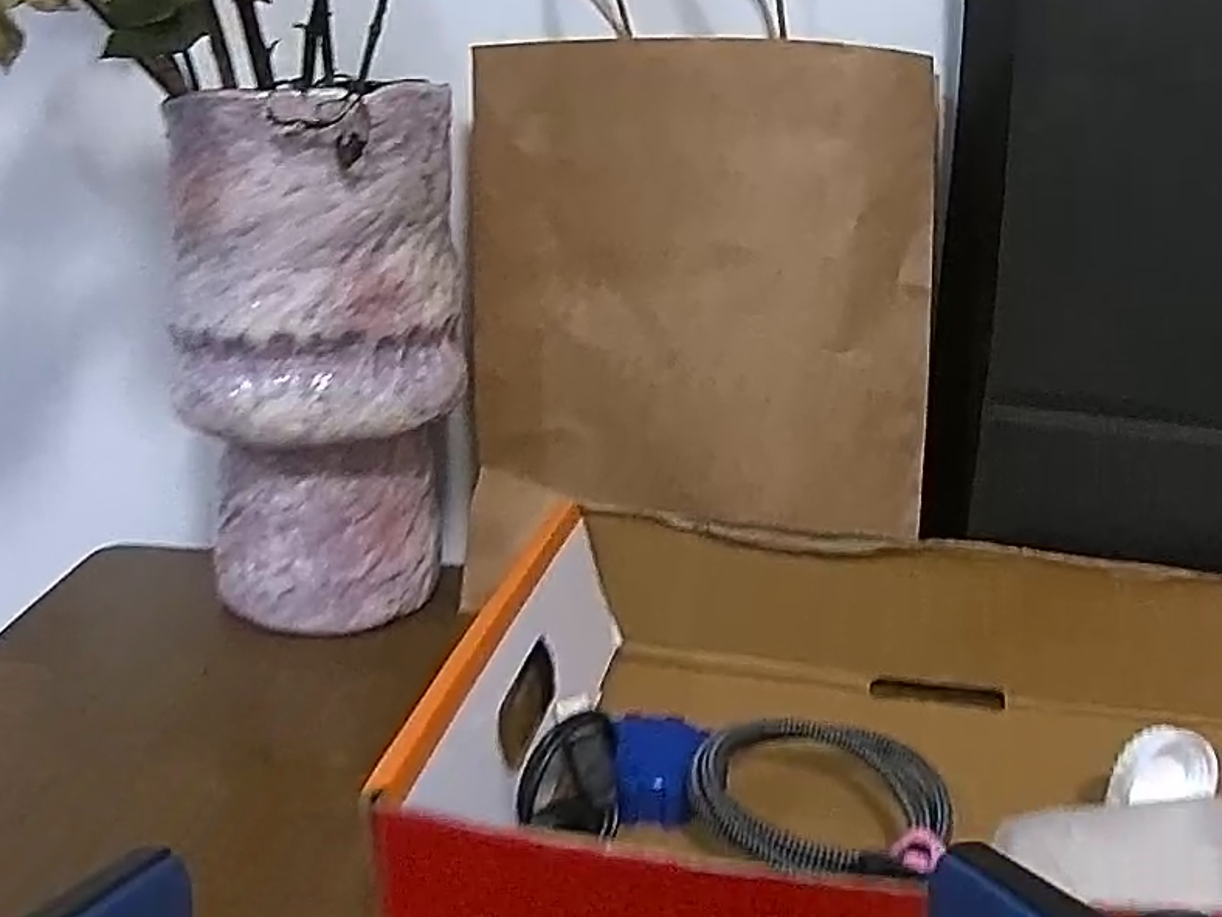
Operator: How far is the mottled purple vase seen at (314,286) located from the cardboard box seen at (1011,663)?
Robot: The real-world distance between the mottled purple vase seen at (314,286) and the cardboard box seen at (1011,663) is approximately 330 millimetres.
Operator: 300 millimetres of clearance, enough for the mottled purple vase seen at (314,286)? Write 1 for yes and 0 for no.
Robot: 1
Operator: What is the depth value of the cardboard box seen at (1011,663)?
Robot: The cardboard box seen at (1011,663) is at a depth of 469 millimetres.
